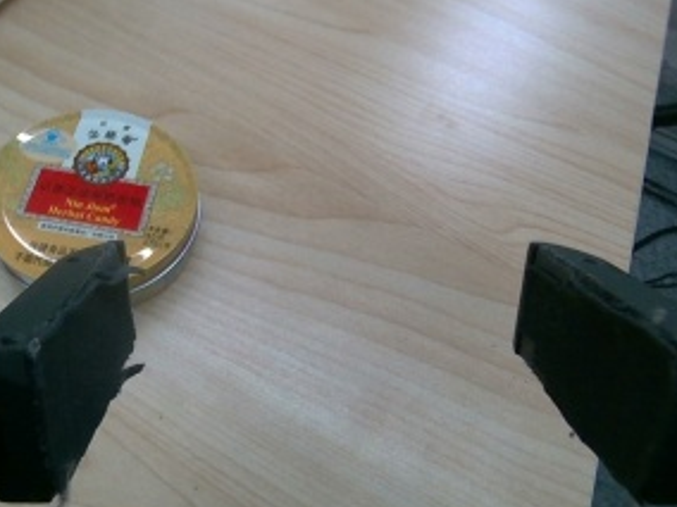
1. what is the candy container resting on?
the table
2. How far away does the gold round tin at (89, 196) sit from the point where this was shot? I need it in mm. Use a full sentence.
The depth of the gold round tin at (89, 196) is 161 millimeters.
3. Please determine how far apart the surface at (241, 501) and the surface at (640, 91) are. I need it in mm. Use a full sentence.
The estimated distance from the surface at (640, 91) to the surface at (241, 501) is 282 millimeters.
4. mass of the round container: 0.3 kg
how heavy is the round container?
it has a mass of 0.3 kg.
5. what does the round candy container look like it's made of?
it looks like it's made of metal.
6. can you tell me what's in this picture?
a round gold tin of herbal candy sits on a light wood-look table, with two dark gripper fingers at the sides and some cables at the right edge.
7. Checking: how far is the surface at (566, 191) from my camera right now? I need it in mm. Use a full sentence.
The camera sees the surface at (566, 191) at a depth of 244 millimeters.
